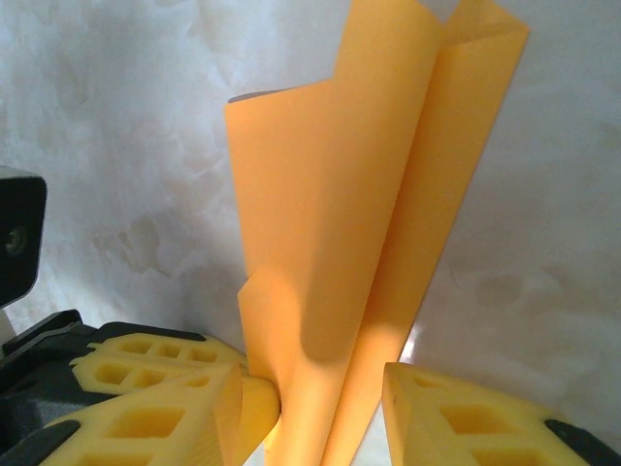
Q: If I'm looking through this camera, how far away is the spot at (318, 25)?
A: 9.1 cm, roughly.
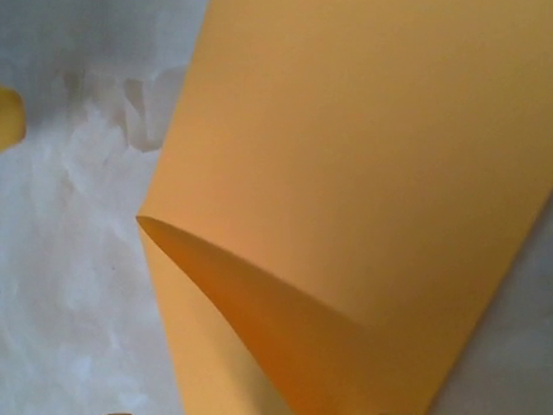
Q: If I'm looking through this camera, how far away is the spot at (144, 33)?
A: 15.6 cm, roughly.
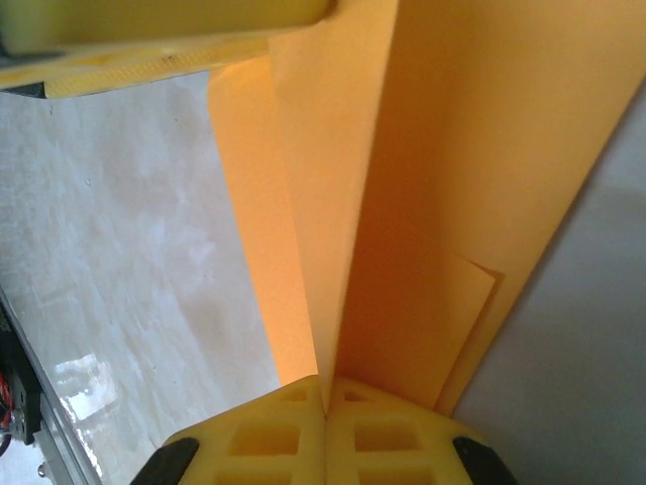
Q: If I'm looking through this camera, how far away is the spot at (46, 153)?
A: 22.3 cm, roughly.
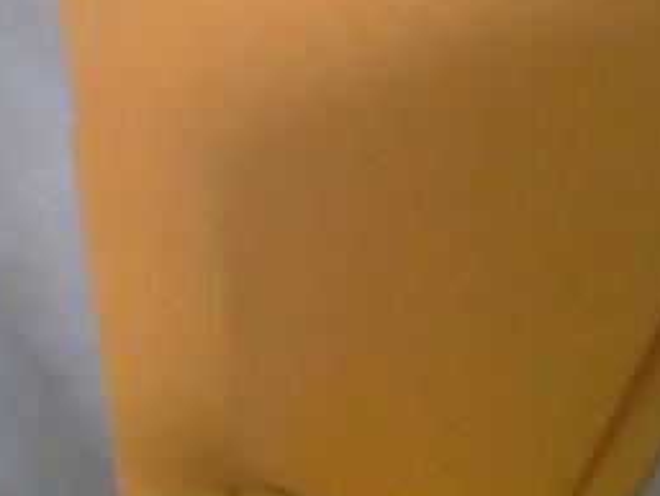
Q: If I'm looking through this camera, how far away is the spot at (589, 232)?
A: 6.3 cm, roughly.
